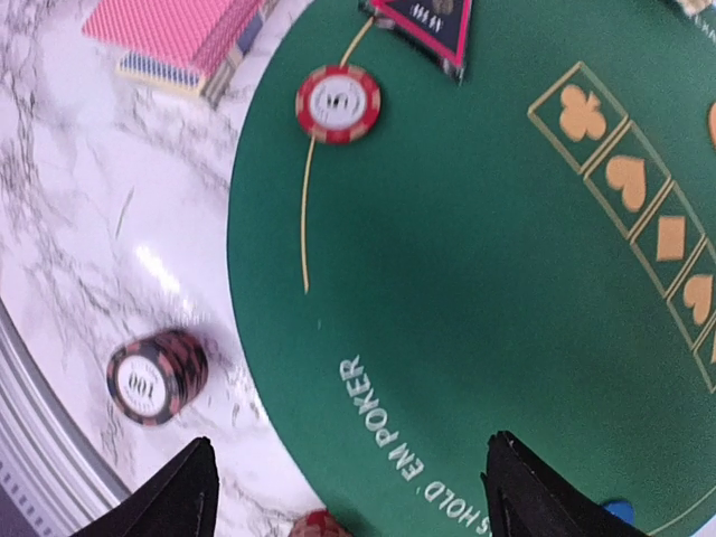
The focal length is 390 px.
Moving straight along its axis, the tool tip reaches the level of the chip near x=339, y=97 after 12.5 cm.
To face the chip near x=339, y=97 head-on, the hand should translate 0.5 cm to the left and 8.4 cm up.
